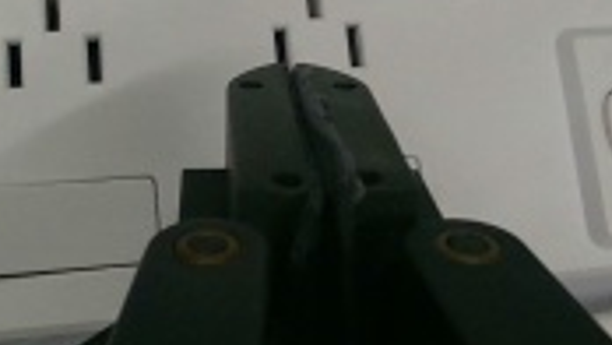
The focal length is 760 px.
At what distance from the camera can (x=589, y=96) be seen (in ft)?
0.44

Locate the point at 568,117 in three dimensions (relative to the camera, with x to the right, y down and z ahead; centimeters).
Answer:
(4.4, -1.0, 13.4)

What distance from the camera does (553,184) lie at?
132mm

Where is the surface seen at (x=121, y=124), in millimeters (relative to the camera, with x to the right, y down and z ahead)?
(-29, -8, 119)

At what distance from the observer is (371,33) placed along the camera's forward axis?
129 mm

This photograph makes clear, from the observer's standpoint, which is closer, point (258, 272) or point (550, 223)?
point (258, 272)

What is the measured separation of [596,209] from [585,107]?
0.02 m

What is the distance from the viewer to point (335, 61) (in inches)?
5.02

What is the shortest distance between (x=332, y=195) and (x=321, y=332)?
0.01 meters

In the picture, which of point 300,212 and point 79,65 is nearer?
point 300,212

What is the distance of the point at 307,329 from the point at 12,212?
0.179 ft

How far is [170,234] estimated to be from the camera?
0.07 m

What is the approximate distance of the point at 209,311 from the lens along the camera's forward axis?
0.07 m

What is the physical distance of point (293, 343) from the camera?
8.2cm

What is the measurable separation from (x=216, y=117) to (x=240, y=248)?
0.05 metres

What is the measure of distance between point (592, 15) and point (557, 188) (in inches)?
1.25

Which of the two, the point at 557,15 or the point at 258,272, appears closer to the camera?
the point at 258,272

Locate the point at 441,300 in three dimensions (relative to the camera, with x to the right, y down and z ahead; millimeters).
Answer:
(12, 11, 70)

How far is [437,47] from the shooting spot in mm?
131

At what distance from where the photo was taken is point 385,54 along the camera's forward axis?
5.08 inches
